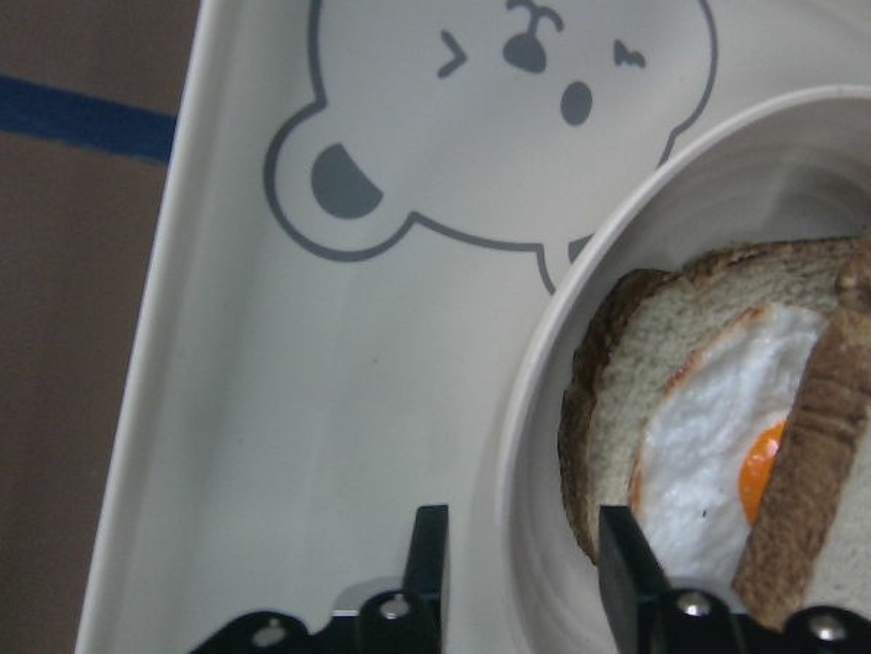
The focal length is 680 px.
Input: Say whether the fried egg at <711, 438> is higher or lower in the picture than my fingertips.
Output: higher
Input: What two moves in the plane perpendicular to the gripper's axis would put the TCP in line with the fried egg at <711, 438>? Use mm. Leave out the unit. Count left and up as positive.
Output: [-49, 22]
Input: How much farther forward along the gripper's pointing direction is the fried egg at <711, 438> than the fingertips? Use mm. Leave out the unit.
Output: 15
